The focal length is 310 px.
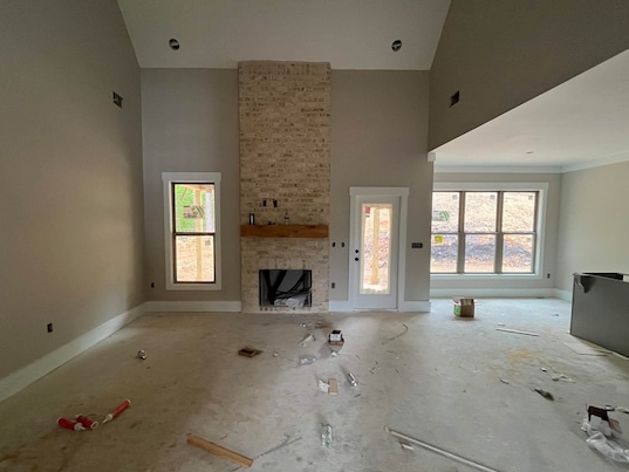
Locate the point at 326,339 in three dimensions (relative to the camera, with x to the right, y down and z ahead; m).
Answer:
(0.14, 1.42, 4.23)

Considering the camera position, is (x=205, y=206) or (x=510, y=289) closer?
(x=205, y=206)

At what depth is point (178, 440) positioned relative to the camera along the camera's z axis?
2.11 metres

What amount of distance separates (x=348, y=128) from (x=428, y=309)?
3.49m

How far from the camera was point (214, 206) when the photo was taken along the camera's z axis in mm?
5335

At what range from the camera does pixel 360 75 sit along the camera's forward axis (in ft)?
17.8

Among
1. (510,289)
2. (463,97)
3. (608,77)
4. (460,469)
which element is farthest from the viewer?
(510,289)

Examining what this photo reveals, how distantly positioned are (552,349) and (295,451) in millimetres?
3688

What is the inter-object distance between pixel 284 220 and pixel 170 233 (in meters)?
2.02

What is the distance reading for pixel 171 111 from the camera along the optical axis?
205 inches

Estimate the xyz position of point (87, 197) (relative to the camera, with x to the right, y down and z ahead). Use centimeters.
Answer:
(-283, -48, 367)

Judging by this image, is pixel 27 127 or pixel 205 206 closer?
pixel 27 127

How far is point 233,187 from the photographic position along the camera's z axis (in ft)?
17.5

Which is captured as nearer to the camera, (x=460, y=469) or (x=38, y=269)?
(x=460, y=469)

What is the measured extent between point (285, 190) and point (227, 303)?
2243 mm

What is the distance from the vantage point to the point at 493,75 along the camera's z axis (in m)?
3.60

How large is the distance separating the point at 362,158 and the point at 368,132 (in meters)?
0.45

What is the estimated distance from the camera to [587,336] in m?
4.41

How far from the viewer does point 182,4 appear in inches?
177

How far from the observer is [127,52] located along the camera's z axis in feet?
15.5

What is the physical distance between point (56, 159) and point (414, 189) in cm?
508

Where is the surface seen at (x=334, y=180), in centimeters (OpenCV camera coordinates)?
(32, -95, 547)

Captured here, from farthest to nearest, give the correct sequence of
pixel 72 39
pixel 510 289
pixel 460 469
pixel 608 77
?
1. pixel 510 289
2. pixel 72 39
3. pixel 608 77
4. pixel 460 469
